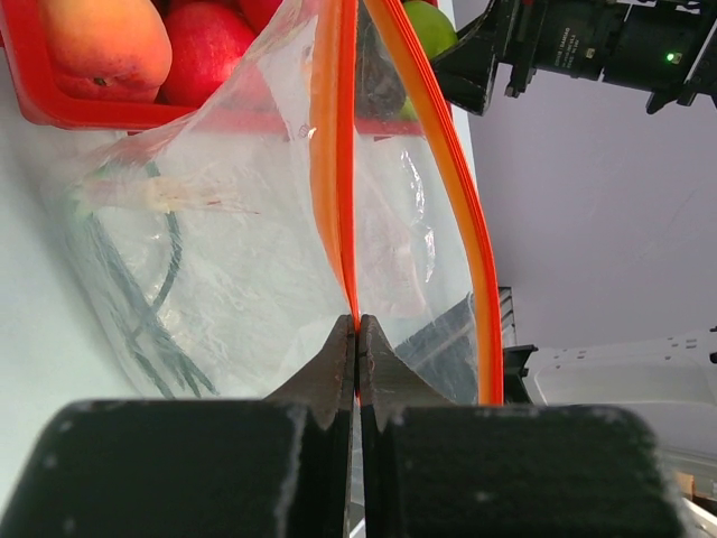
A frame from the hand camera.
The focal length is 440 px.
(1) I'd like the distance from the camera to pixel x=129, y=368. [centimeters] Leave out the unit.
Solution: 31.0
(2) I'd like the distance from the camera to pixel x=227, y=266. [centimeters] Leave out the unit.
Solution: 25.0
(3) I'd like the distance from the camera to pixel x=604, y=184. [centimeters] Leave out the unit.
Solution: 71.4
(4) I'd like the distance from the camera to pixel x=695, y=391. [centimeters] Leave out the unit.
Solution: 40.9
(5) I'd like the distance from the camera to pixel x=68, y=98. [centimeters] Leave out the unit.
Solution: 22.0
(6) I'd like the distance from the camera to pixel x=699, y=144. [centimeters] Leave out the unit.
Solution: 62.7
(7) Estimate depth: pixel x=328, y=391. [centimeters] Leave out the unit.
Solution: 8.3
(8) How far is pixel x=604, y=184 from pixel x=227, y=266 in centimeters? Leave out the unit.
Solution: 67.9
